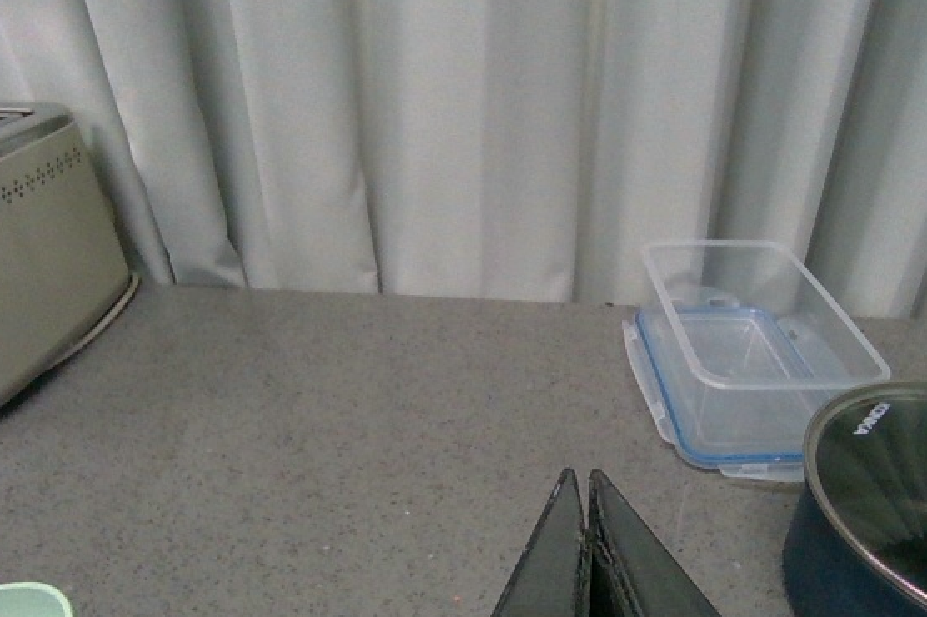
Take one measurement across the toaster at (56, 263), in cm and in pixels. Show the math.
Real size ≈ 22.0 cm
Endpoints: (56, 105), (56, 364)
Apparent size = 364 − 105 = 259 px
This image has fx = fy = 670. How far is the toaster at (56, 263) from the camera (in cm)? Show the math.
Distance from the camera = focal length × real size / apparent size = 670 × 22.0 / 259 = 56.9 cm
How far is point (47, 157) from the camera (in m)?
0.542
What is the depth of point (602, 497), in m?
0.092
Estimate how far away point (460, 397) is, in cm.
53.1
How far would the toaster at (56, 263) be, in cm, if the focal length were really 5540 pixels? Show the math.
Distance from the camera = focal length × real size / apparent size = 5540 × 22.0 / 259 = 470.6 cm
